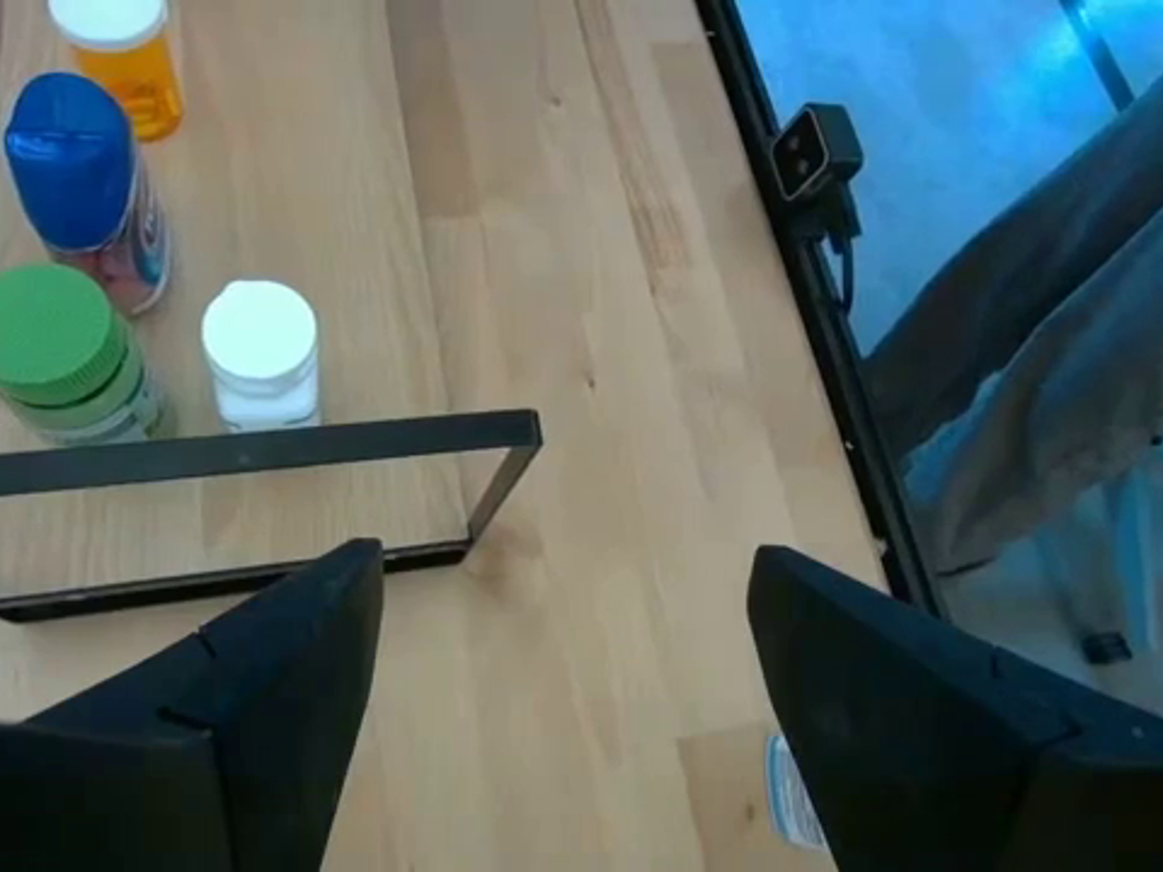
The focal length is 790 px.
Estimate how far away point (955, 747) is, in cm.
6.5
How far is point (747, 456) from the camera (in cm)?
44.5
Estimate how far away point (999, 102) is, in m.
1.833
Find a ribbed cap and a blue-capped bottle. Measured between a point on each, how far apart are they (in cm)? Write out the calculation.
Ribbed cap: at (47, 337), depth ≈ 24.9 cm
Blue-capped bottle: at (73, 158), depth ≈ 27.7 cm
Difference in the image plane ≈ 6.8 cm
Depth difference = 27.7 − 24.9 = 2.8 cm
Distance = √(difference in the image plane² + depth difference²) = √(6.8² + 2.8²) = 7.4 cm
